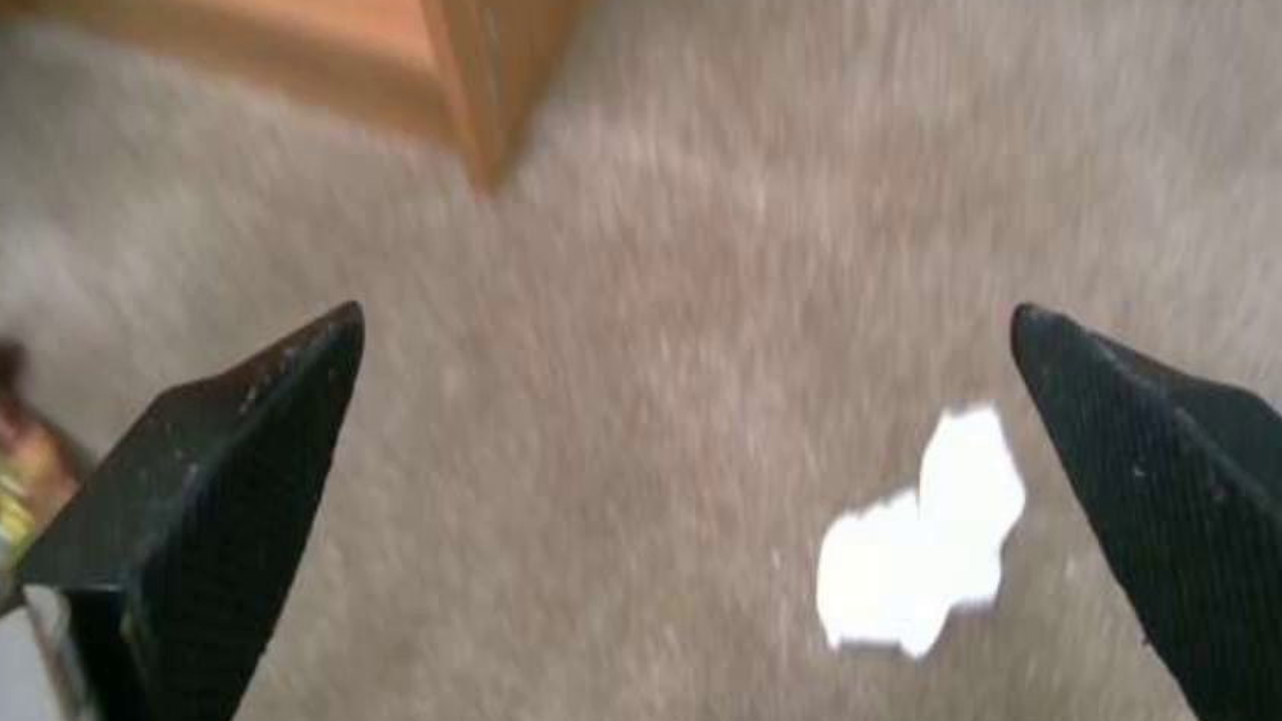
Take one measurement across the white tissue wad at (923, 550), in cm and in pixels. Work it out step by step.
Real size ≈ 10.9 cm
Edges: (829, 644), (1014, 461)
Apparent size = √((1014 − 829)² + (644 − 461)²) = 260 px
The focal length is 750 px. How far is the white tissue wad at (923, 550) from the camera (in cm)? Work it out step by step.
Depth = focal length × real size ÷ apparent size = 750 × 10.9 ÷ 260 = 31.4 cm
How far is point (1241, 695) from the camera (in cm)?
7.9
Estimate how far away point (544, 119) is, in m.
0.446
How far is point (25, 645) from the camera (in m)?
0.062
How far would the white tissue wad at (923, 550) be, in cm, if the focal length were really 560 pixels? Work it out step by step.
Depth = focal length × real size ÷ apparent size = 560 × 10.9 ÷ 260 = 23.5 cm
